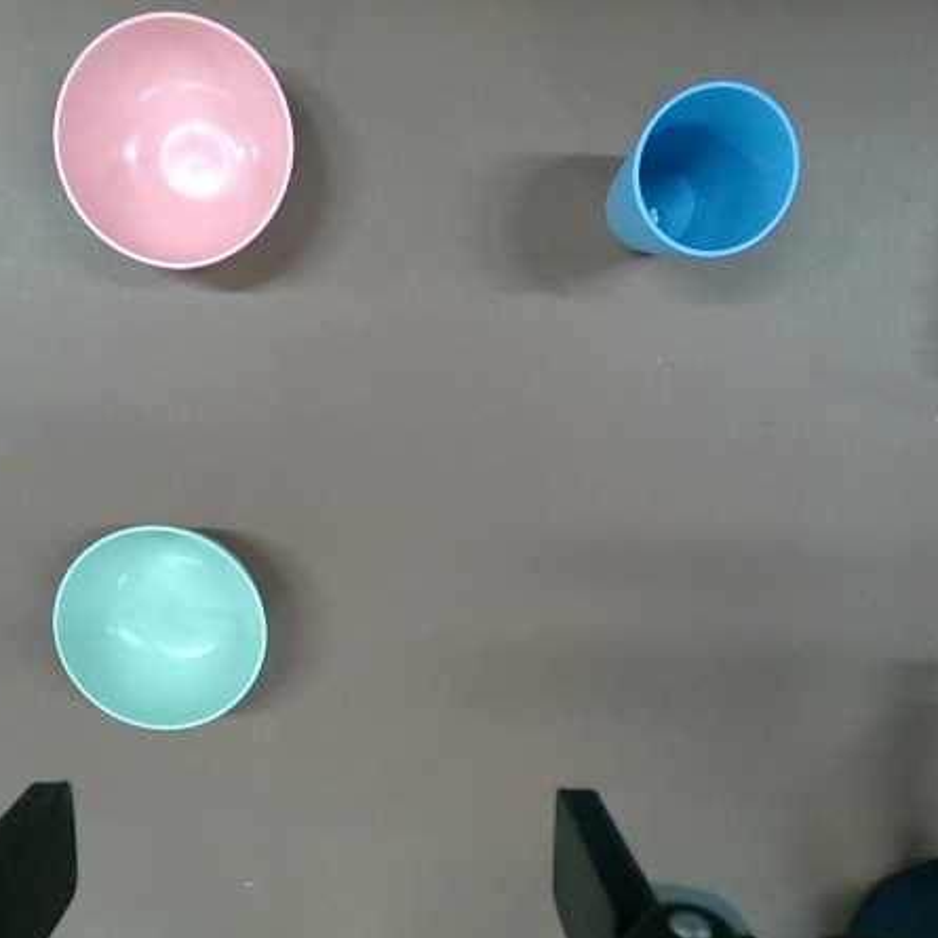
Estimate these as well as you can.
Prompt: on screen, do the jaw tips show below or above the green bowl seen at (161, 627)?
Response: below

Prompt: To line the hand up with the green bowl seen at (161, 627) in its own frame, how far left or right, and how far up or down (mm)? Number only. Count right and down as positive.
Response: [-132, 66]

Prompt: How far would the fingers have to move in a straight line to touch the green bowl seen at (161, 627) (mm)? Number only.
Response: 417

